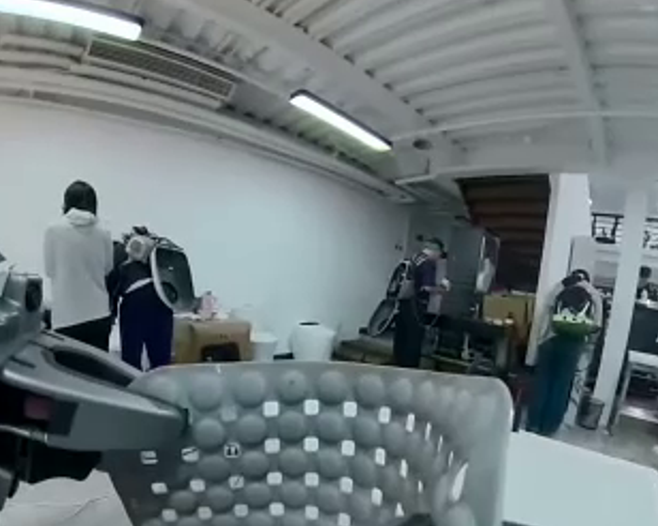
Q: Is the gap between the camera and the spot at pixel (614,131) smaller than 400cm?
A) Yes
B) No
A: A
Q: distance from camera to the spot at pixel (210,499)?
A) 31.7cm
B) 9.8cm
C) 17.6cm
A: C
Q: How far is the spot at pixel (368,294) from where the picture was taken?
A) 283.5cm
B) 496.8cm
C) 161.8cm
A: B
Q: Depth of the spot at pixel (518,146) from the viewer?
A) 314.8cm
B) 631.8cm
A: A
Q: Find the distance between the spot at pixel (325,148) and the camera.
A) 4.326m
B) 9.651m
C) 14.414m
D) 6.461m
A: A
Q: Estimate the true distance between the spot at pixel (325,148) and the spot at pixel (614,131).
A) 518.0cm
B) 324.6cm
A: B
